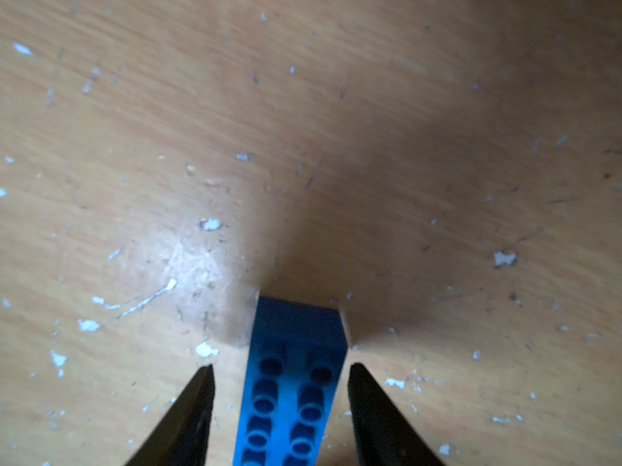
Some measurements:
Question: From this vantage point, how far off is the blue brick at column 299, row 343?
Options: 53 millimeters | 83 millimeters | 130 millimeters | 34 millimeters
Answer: 83 millimeters

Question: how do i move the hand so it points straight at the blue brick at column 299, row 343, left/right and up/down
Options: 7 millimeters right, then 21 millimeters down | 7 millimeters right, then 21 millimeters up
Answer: 7 millimeters right, then 21 millimeters up

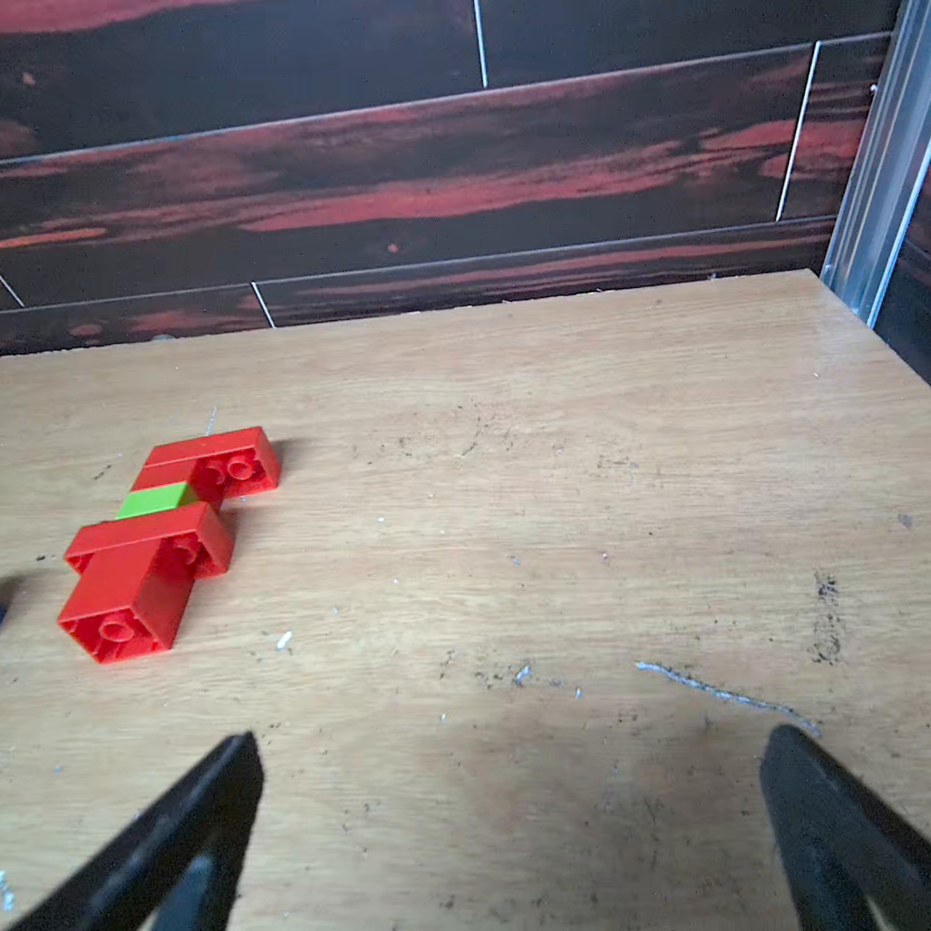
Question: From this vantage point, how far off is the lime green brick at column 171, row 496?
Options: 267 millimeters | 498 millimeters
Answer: 267 millimeters

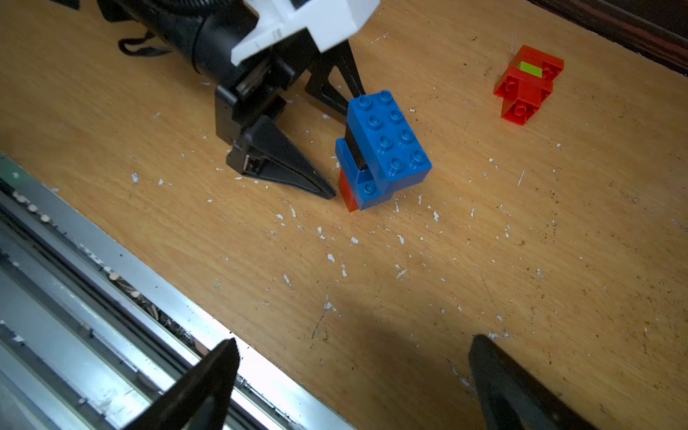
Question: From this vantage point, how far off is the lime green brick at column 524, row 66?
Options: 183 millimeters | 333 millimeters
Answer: 333 millimeters

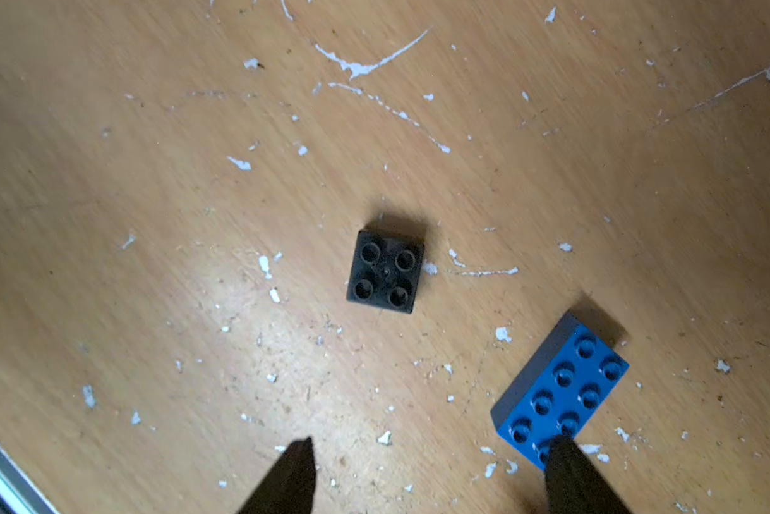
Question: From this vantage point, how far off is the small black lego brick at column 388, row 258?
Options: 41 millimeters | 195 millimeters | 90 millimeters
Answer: 195 millimeters

